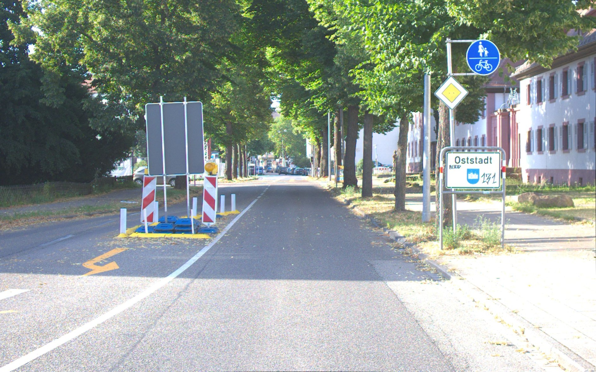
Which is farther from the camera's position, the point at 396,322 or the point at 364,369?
the point at 396,322

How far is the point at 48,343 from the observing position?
915 cm

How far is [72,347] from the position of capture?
8.98 m

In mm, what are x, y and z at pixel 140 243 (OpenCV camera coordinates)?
(-2917, 1146, 19963)

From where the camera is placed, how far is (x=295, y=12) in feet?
165

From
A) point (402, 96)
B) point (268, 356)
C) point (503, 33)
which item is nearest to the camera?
point (268, 356)

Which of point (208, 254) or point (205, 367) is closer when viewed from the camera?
point (205, 367)

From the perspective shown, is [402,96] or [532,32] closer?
[532,32]

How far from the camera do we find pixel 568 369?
8368 millimetres

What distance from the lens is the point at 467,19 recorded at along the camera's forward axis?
18.6 meters

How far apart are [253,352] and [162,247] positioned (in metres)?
10.6

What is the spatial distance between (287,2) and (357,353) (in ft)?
147

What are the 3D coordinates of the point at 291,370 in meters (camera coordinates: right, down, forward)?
(-0.03, 1.44, 8.16)

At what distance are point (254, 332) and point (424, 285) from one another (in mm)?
4247

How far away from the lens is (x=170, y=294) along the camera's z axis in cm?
1274

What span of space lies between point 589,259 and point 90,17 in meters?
26.5

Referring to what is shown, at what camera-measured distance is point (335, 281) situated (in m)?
14.4

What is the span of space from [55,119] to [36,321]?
4328 cm

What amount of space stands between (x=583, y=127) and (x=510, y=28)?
135ft

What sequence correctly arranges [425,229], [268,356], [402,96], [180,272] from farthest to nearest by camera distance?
[402,96]
[425,229]
[180,272]
[268,356]

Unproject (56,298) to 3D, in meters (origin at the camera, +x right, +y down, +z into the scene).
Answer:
(-2.73, 1.32, 12.14)

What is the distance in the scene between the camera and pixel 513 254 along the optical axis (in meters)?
17.0

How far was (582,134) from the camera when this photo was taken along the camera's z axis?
57.7 m
